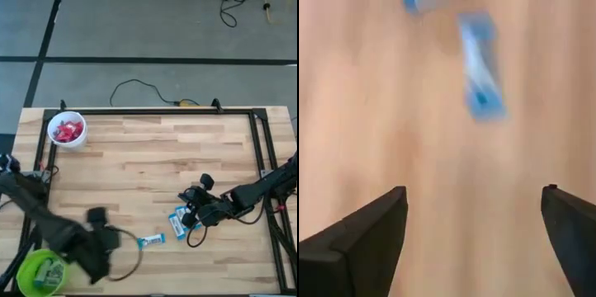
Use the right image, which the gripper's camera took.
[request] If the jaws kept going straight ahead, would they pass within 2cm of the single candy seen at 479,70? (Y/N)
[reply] N
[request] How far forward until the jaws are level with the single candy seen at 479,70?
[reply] 17.2cm
